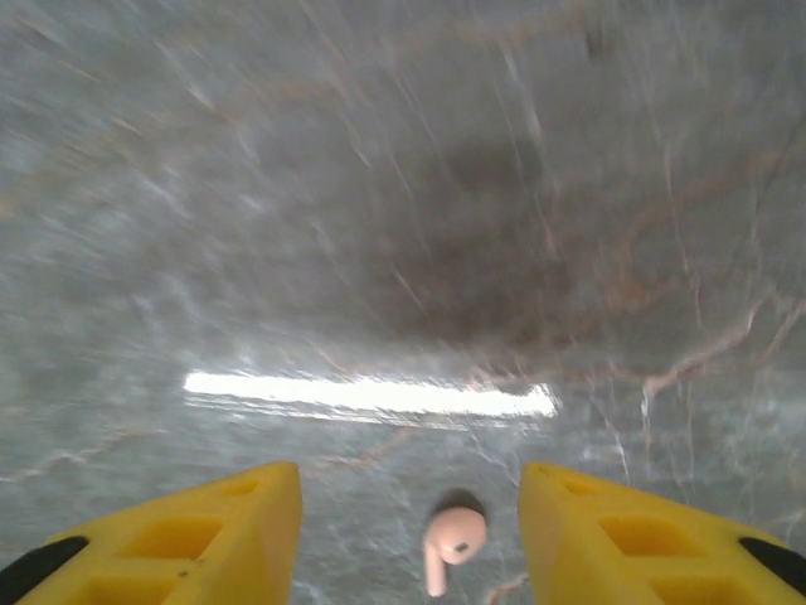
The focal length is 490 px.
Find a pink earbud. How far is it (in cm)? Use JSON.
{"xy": [455, 538], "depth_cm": 14.7}
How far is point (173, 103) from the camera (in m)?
0.135
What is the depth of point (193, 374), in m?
0.153
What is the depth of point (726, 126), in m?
0.118
